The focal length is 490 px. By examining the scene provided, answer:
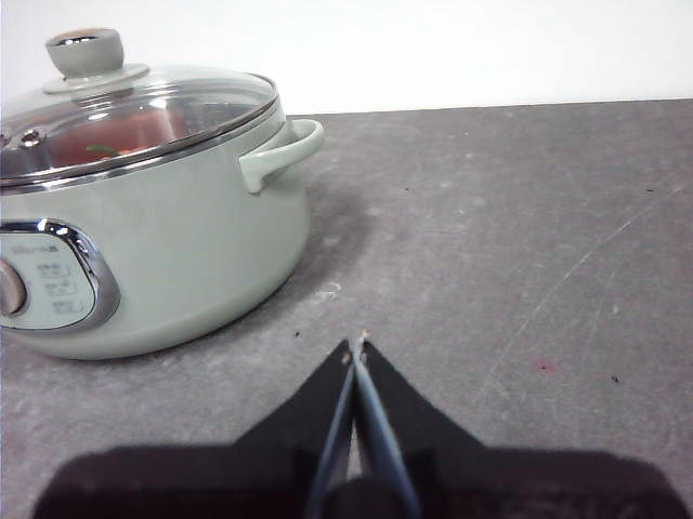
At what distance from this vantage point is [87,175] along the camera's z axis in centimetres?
25.4

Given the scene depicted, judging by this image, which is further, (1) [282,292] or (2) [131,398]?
(1) [282,292]

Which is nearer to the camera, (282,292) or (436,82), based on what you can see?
(282,292)

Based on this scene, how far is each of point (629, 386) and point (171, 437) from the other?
25.3 centimetres

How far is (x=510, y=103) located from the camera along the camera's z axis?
0.72m

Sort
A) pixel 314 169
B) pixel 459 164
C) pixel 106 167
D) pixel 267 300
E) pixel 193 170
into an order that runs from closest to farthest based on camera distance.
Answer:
pixel 106 167, pixel 193 170, pixel 267 300, pixel 459 164, pixel 314 169

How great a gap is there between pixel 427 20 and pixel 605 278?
1.621 ft

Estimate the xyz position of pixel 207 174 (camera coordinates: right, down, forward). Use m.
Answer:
(-0.086, -0.048, 0.284)

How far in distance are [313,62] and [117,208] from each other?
578 millimetres

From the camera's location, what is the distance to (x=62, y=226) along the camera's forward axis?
25.8 centimetres

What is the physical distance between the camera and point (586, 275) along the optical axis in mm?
354

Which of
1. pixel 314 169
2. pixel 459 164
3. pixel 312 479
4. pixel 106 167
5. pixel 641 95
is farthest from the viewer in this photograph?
pixel 641 95

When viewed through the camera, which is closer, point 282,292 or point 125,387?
point 125,387

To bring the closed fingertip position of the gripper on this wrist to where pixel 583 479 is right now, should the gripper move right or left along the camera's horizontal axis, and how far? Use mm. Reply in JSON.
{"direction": "right", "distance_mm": 25}

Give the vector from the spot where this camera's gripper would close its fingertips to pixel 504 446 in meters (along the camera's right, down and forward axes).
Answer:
(0.075, 0.068, 0.112)

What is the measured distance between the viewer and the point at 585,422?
252 millimetres

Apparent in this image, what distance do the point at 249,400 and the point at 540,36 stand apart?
0.62m

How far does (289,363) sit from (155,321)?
0.09 m

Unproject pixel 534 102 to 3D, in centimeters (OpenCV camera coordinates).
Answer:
(26.0, -22.6, 71.1)

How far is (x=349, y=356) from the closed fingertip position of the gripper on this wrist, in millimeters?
18

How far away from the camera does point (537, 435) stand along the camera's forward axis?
0.814 ft

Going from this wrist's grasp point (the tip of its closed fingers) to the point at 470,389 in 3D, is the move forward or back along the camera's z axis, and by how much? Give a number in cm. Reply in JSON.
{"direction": "forward", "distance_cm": 14.4}

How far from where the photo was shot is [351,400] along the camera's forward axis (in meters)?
0.11

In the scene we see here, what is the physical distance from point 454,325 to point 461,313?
0.050ft

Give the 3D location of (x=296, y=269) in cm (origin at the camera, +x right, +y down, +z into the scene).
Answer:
(-4.9, 1.0, 40.6)

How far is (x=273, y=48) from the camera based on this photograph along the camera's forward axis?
0.77 meters

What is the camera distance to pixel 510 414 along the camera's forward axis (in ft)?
0.85
